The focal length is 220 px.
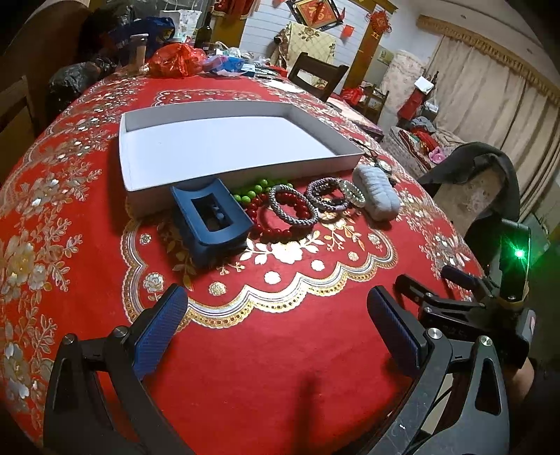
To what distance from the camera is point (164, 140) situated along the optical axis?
259mm

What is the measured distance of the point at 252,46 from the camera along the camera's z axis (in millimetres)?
2046

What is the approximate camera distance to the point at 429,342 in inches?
2.39

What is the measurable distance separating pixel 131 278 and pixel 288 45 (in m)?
3.104

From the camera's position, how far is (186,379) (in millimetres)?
102

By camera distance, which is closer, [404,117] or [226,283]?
[226,283]

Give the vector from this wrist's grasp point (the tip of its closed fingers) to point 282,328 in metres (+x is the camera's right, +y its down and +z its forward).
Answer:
(0.004, 0.037, 0.013)

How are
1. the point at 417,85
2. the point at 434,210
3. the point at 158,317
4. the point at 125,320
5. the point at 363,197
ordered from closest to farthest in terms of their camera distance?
the point at 158,317
the point at 125,320
the point at 363,197
the point at 434,210
the point at 417,85

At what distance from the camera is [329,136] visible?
36.9 cm

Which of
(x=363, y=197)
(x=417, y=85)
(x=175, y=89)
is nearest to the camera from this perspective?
(x=363, y=197)

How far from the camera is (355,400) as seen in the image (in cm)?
11.4

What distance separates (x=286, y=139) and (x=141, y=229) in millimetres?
273

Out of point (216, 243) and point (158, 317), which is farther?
point (216, 243)

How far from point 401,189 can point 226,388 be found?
41.3cm

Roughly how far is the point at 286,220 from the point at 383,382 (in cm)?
16.8

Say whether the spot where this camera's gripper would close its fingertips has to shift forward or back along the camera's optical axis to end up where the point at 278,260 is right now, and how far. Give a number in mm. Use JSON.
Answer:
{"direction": "forward", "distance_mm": 52}

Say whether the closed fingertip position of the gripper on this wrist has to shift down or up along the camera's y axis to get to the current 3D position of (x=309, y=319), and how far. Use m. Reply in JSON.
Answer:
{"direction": "down", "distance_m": 0.035}

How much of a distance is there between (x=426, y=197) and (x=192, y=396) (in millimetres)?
507

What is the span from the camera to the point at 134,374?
0.046m

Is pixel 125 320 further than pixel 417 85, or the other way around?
pixel 417 85

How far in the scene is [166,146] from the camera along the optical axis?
249 mm

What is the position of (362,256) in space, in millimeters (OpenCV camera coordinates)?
(90, 28, 213)

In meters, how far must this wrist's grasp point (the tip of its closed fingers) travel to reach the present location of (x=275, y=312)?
0.034

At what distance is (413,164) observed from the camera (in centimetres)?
218.8

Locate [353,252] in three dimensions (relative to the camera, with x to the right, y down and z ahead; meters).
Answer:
(0.079, 0.024, 0.214)

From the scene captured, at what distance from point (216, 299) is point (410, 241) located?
0.836 feet

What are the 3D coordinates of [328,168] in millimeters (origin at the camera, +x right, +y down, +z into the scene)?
(73, -86, 293)
